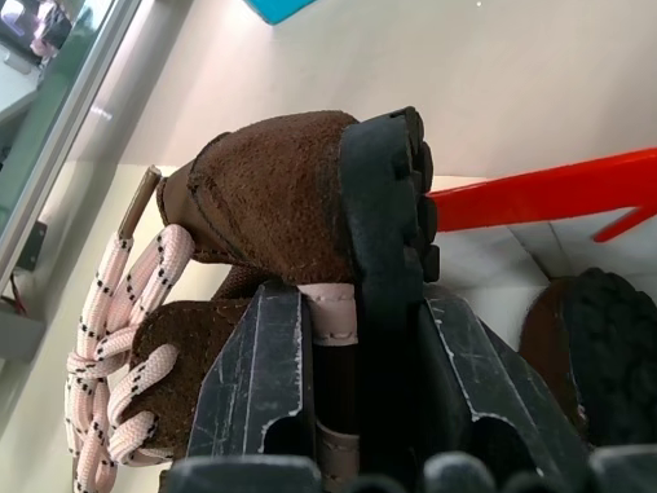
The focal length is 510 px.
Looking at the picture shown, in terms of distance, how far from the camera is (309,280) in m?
0.09

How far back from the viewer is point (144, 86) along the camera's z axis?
21.97 inches

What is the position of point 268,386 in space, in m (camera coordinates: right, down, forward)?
(-0.008, 0.018, 0.064)

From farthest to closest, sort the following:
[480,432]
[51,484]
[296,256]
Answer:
[51,484]
[296,256]
[480,432]

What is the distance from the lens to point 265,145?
0.311 ft

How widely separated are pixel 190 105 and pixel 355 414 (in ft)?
1.47

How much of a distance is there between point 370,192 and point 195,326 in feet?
0.17

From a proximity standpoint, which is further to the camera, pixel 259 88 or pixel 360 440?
pixel 259 88

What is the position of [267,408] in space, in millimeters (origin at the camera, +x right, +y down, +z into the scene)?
(-7, 20, 61)

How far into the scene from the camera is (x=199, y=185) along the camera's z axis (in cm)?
10.2

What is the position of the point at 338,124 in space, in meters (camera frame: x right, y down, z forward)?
(0.002, -0.021, 0.092)

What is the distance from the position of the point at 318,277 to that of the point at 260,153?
0.087ft

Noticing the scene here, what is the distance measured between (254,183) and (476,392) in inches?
2.08

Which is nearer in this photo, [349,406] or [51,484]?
[349,406]

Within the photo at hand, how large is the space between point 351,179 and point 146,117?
49.6 centimetres

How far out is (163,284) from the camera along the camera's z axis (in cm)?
11.3

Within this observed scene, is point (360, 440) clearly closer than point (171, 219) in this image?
Yes

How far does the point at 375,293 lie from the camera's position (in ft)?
0.27

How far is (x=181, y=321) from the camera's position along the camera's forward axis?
4.33 inches

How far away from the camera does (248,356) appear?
7.0 centimetres

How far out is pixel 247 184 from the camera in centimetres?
9.4

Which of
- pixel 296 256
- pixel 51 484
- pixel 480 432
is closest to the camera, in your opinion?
pixel 480 432

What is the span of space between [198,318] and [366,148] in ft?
0.17
